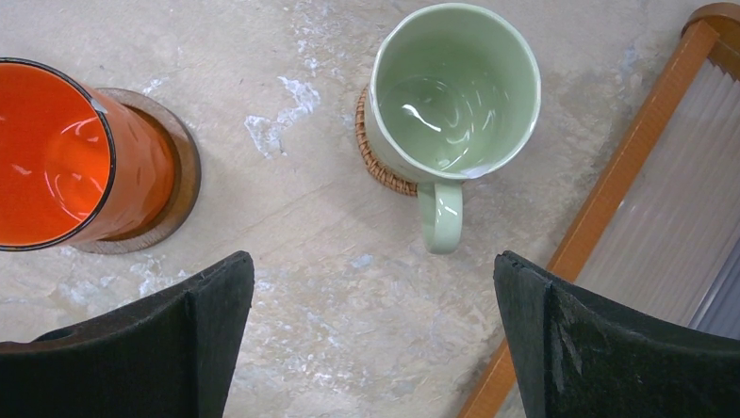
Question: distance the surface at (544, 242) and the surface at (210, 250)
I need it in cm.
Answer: Best guess: 24 centimeters.

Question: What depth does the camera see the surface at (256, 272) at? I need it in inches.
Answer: Estimated at 11 inches.

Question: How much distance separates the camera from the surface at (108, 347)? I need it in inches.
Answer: It's roughly 3 inches from the lens.

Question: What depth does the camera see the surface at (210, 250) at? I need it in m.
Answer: Roughly 0.29 meters from the viewpoint.

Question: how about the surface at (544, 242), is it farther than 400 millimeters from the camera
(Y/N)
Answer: N

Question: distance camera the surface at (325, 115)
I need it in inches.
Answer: Roughly 12 inches.

